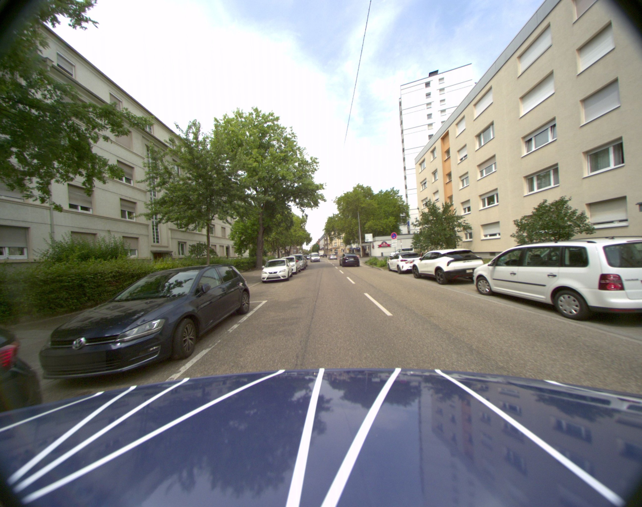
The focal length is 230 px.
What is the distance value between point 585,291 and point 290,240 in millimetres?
71259

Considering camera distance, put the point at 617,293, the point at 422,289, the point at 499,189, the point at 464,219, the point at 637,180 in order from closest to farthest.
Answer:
the point at 617,293 → the point at 422,289 → the point at 637,180 → the point at 499,189 → the point at 464,219

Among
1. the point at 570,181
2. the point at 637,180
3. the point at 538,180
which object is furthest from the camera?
the point at 538,180

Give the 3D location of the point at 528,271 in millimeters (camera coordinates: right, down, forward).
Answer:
(5111, 388, 5590)

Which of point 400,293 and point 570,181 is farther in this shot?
point 570,181

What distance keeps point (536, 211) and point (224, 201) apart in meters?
17.9

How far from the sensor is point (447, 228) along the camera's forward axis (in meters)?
20.0

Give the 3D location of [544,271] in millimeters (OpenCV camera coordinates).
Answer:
(5093, 367, 5172)

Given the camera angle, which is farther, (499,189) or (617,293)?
(499,189)

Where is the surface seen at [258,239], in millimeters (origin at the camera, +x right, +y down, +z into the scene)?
(-7428, -1979, 26357)

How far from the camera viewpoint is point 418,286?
32.3ft

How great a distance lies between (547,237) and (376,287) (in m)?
11.3

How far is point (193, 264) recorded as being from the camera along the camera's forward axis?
46.5ft

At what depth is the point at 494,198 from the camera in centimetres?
2100

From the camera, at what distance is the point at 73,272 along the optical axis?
25.0ft

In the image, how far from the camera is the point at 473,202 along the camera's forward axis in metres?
21.7

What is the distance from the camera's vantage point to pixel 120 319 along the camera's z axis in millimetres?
3383

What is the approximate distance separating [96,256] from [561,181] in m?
25.5

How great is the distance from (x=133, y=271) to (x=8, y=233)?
825cm

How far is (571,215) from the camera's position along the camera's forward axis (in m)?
11.0

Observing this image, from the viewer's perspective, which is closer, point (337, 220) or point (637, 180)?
point (637, 180)

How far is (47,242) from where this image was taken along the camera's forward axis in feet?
41.8

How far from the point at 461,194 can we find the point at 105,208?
31.4 metres
